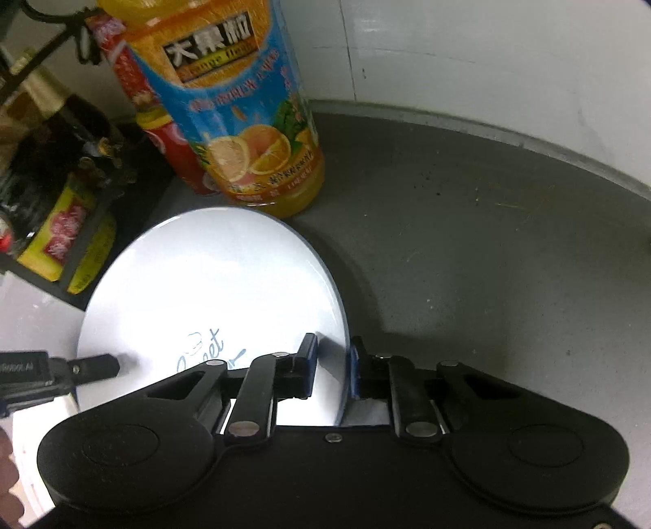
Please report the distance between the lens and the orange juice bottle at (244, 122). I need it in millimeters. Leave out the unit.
134
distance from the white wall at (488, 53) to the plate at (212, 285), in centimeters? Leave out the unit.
22.1
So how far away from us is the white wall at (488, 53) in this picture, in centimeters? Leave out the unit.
12.4
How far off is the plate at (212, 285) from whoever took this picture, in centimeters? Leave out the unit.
17.8
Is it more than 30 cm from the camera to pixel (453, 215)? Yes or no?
No.
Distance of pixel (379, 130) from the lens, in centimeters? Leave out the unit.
19.9
